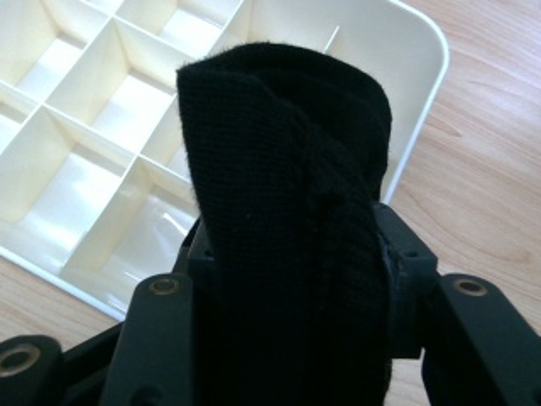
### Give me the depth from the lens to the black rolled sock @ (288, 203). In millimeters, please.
62

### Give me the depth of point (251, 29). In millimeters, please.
248

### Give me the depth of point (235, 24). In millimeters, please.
219

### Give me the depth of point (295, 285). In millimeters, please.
64

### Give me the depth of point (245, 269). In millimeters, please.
62

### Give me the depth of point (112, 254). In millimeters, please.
213

